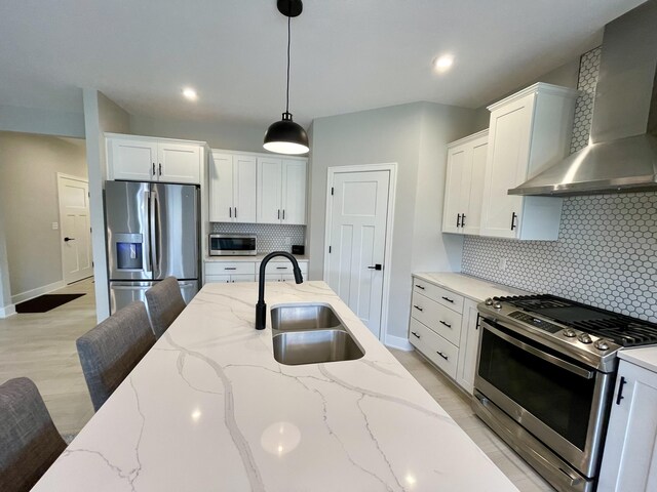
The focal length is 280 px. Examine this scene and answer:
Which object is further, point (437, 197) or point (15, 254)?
point (15, 254)

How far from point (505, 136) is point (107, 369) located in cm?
282

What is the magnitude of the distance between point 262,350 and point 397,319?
2332mm

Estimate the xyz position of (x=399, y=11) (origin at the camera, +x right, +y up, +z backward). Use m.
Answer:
(0.43, 1.43, -1.70)

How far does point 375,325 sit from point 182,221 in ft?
8.30

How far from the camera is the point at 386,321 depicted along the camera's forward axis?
10.7 feet

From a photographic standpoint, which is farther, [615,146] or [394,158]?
[394,158]

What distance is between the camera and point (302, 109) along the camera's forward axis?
126 inches

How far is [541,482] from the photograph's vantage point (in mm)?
1610

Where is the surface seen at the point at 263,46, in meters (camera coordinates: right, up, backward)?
(-0.49, 1.49, -2.09)

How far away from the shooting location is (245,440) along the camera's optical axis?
69 centimetres

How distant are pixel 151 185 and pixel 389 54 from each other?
8.83 ft

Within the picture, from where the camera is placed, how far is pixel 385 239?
3.18 metres

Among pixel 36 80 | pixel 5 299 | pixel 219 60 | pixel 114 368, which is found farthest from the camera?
pixel 5 299

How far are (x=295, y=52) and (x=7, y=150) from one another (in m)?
4.60

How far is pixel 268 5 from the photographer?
5.54ft

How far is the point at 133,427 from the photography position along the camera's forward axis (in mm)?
722

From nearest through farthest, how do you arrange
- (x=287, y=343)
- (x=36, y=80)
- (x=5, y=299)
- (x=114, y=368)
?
(x=114, y=368) < (x=287, y=343) < (x=36, y=80) < (x=5, y=299)

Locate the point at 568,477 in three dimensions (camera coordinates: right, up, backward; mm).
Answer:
(1259, -1216, -1472)

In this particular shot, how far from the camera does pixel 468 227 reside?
8.89ft

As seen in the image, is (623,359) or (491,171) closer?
(623,359)

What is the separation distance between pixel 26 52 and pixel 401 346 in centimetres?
436

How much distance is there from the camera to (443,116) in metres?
3.01
